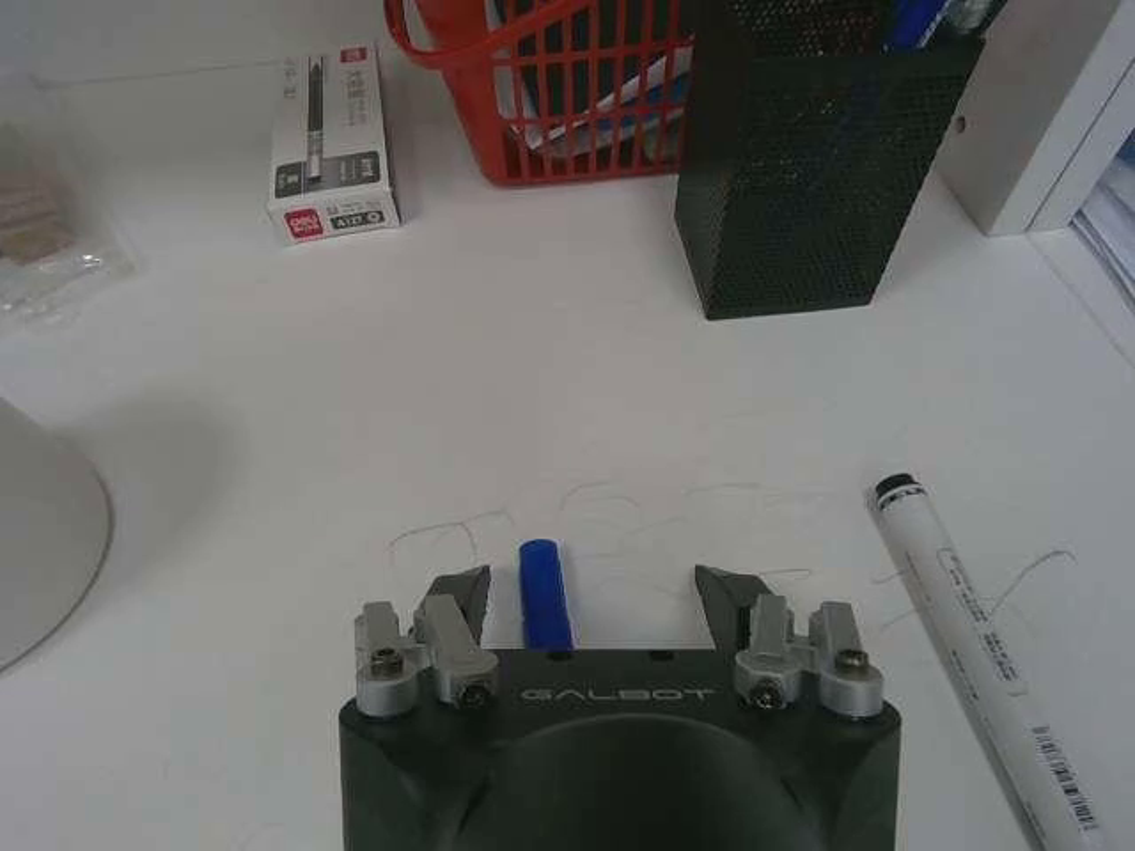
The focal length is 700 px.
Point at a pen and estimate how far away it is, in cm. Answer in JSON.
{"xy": [990, 683], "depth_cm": 19.4}
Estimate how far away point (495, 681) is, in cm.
12.2
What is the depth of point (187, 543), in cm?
23.8
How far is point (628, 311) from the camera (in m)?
0.290
